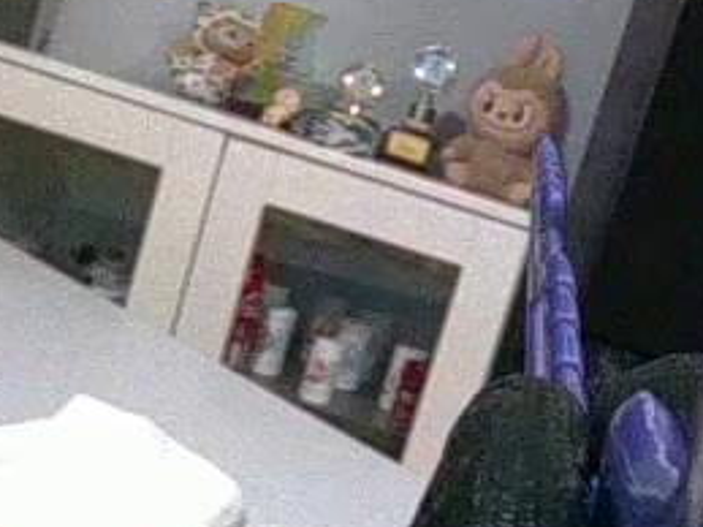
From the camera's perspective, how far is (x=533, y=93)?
150.9 centimetres

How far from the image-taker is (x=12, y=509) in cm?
45.4

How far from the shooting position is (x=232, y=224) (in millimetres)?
1320

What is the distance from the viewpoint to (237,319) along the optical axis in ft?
4.432

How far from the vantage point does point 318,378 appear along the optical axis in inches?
53.47

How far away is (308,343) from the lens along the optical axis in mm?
1404

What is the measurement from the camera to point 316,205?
129.4cm

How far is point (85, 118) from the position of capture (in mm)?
1351

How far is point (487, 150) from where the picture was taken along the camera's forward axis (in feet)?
4.981
